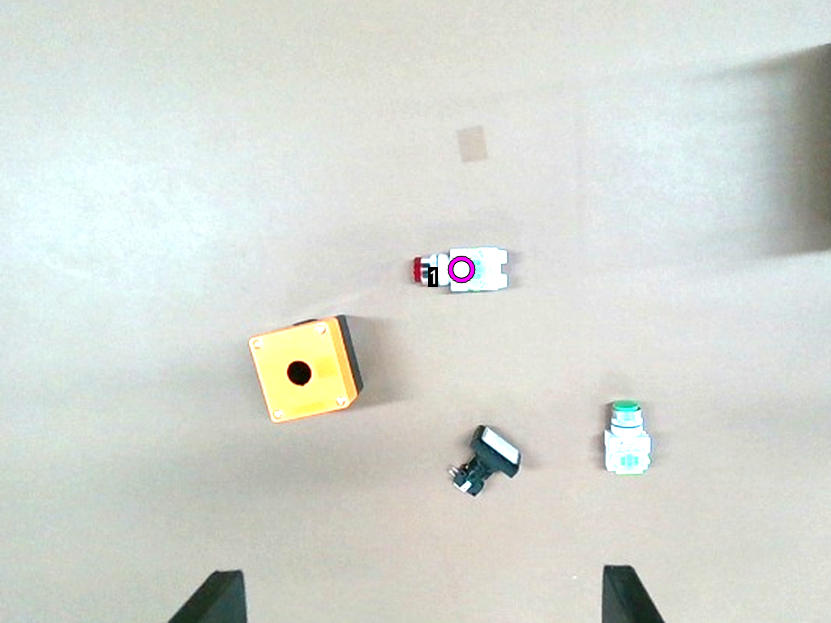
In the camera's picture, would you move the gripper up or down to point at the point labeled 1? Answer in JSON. {"value": "up"}
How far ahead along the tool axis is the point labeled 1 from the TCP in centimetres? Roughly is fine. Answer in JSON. {"value_cm": 38}
